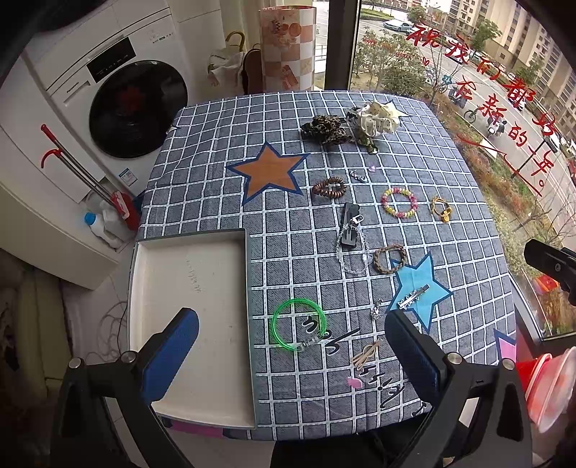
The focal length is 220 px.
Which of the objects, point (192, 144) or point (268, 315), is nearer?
point (268, 315)

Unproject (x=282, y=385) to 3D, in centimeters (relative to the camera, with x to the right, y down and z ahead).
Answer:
(-1.1, 20.0, 27.4)

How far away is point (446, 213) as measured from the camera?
360mm

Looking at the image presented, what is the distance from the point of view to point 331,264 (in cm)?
33.9

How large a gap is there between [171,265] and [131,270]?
0.251 ft

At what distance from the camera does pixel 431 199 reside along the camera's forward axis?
0.38 meters

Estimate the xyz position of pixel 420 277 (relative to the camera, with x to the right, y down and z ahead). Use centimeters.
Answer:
(21.7, 5.3, 32.3)

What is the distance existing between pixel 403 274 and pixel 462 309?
0.14 m

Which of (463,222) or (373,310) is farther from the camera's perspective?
(463,222)

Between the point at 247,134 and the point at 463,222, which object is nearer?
the point at 463,222

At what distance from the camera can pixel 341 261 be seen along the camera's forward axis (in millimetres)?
339

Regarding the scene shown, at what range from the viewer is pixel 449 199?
0.38 meters

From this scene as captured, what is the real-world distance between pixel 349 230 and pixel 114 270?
1234 millimetres

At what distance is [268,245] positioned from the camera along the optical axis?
1.162 feet

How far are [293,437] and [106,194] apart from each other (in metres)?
1.13

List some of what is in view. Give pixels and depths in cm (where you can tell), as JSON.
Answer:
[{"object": "black hair clip", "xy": [347, 230], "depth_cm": 35.4}, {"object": "green bangle", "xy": [298, 327]}, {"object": "soft checked tablecloth", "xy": [202, 202], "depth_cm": 39.1}, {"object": "white tray", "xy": [187, 288], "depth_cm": 32.7}, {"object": "clear bead chain", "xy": [351, 252]}]

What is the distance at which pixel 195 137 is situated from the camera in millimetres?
466

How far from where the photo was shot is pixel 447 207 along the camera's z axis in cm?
37.2
